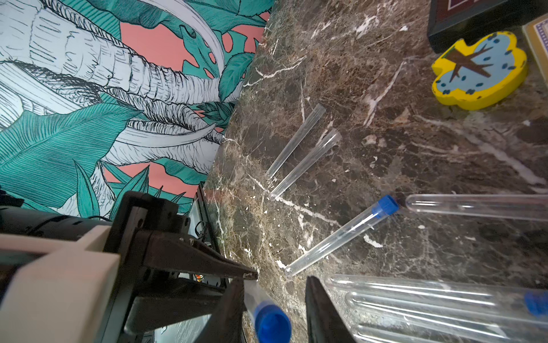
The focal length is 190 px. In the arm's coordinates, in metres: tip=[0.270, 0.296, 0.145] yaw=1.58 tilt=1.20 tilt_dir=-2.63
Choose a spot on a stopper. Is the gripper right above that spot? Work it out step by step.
Stopper: at (271, 322)
Going straight down, the gripper lands at: (272, 286)
Offset right in the image ≈ 0.003 m
Offset up in the image ≈ -0.013 m
Image right, in the arm's axes = (cos(yaw), sin(yaw)) = (cos(1.58), sin(1.58)) = (-0.009, 1.000)
Image up, in the arm's axes = (-sin(yaw), cos(yaw)) = (-1.000, -0.009)
Move = offset right · image right + offset up · image up = 0.003 · (-0.009, 1.000) + (-0.013) · (-1.000, -0.009) = (0.013, 0.003) m
Target = tip + move = (0.270, 0.296) + (0.013, 0.003) = (0.283, 0.299) m
Distance to move = √(0.013² + 0.003²) = 0.013 m
Lined up (within 0.02 m)? 0.013 < 0.02, so yes
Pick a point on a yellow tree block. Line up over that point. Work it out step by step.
Yellow tree block: at (480, 71)
Going straight down, the gripper lands at: (272, 286)
Offset right in the image ≈ 0.109 m
Offset up in the image ≈ 0.133 m
Image right, in the arm's axes = (cos(yaw), sin(yaw)) = (cos(1.58), sin(1.58)) = (-0.009, 1.000)
Image up, in the arm's axes = (-sin(yaw), cos(yaw)) = (-1.000, -0.009)
Move = offset right · image right + offset up · image up = 0.109 · (-0.009, 1.000) + 0.133 · (-1.000, -0.009) = (-0.134, 0.108) m
Target = tip + move = (0.270, 0.296) + (-0.134, 0.108) = (0.136, 0.404) m
Distance to move = √((-0.134)² + 0.108²) = 0.172 m
Lined up already (within 0.02 m)? 0.172 ≥ 0.02, so no
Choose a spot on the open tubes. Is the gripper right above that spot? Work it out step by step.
Open tubes: at (296, 139)
Going straight down, the gripper lands at: (272, 286)
Offset right in the image ≈ -0.087 m (measured parallel to the ground, though from here the point appears right of the landing spot)
Offset up in the image ≈ 0.199 m
Image right, in the arm's axes = (cos(yaw), sin(yaw)) = (cos(1.58), sin(1.58)) = (-0.009, 1.000)
Image up, in the arm's axes = (-sin(yaw), cos(yaw)) = (-1.000, -0.009)
Move = offset right · image right + offset up · image up = -0.087 · (-0.009, 1.000) + 0.199 · (-1.000, -0.009) = (-0.198, -0.089) m
Target = tip + move = (0.270, 0.296) + (-0.198, -0.089) = (0.072, 0.207) m
Distance to move = √((-0.198)² + (-0.089)²) = 0.217 m
Lined up (within 0.02 m)? 0.217 ≥ 0.02, so no
